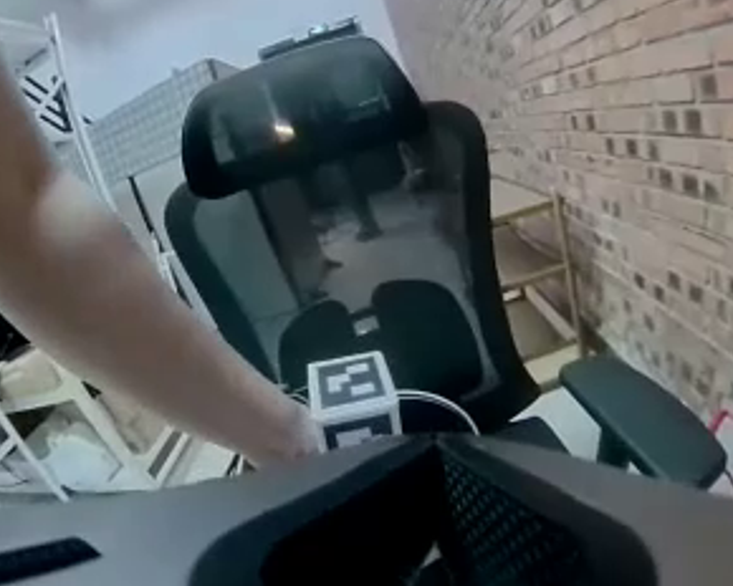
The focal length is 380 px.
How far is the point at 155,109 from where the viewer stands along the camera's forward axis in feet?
7.473

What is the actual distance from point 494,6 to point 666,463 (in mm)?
1454

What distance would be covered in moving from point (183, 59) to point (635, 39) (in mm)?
5059

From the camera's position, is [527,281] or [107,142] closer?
[527,281]

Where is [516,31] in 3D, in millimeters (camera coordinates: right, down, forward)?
(470, -853, 996)

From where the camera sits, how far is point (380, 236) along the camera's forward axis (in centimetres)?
56.4

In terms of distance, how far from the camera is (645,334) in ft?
2.858

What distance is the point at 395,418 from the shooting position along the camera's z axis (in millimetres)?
284

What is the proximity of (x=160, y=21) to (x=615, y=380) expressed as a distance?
5.586 m

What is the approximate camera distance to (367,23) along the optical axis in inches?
147.24

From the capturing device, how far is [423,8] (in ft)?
7.111

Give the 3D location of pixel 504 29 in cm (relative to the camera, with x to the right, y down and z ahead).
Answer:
(46.0, -92.6, 107.9)

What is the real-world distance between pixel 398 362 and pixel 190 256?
37.0 cm

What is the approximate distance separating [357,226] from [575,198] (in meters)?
0.858

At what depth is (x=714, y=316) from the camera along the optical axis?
56.7cm

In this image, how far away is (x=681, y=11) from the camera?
36.6cm

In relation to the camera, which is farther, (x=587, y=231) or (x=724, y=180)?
(x=587, y=231)

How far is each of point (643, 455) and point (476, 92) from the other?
188.4cm

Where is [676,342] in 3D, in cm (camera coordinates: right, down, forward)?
(72.5, 14.2, 73.1)

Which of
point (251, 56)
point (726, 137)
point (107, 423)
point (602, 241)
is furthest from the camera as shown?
point (251, 56)

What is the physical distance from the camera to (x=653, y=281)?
761 millimetres

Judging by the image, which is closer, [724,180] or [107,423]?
[724,180]

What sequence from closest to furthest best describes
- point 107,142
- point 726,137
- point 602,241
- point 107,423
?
point 726,137, point 602,241, point 107,423, point 107,142
